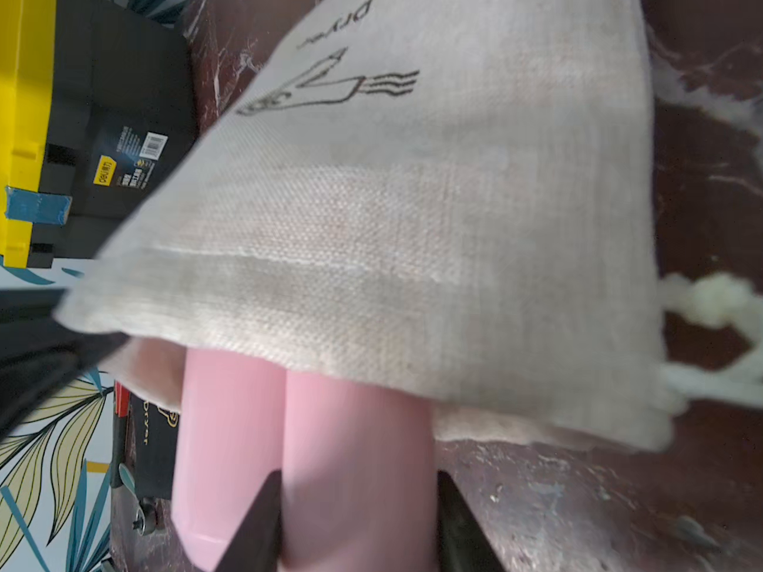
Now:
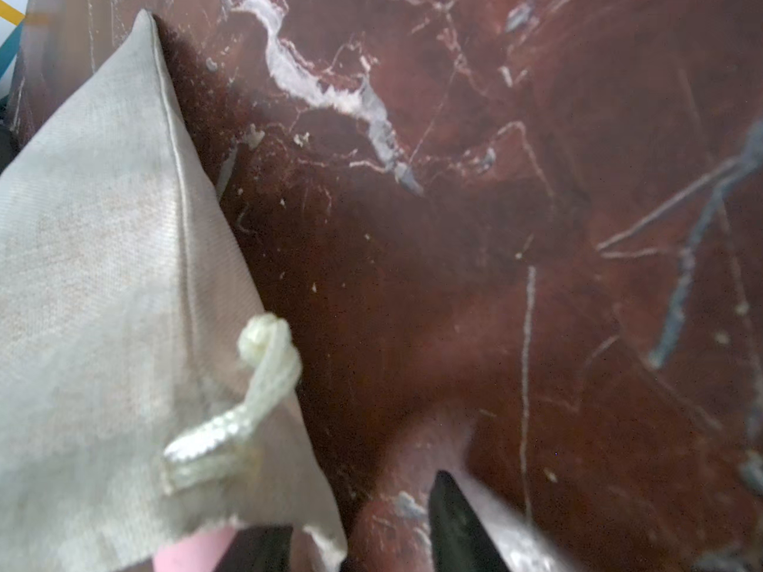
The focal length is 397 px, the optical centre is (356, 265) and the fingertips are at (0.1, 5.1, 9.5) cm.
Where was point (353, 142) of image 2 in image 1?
[723, 154]
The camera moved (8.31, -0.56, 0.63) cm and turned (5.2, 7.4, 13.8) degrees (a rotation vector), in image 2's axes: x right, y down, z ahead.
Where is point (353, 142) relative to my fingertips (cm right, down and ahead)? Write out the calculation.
In image 1: (723, 154)
Lens distortion: small
Without the rotation = (723, 154) rotated by (-5.2, -7.4, -13.8) degrees = (603, 132)
Shift in x = 603 − 353 = 250 px
Pixels from centre = 603 − 356 = 247 px
Depth = (focal length × move right − pixels from centre × move ahead) ÷ shift = (397 × 8.31 − 247 × 0.63) ÷ 250 = (3299.07 − 155.61) ÷ 250 = 3143.46 ÷ 250 = 12.6 cm
Right of the camera ≈ -0.1 cm
Down from the camera ≈ -3.6 cm
From the fingertips = (right, down, depth) − fingertips = (-0.1, -3.6, 12.6) − (0.1, 5.1, 9.5) = (-0.2, -8.7, 3.1) cm
Between the fingers? no
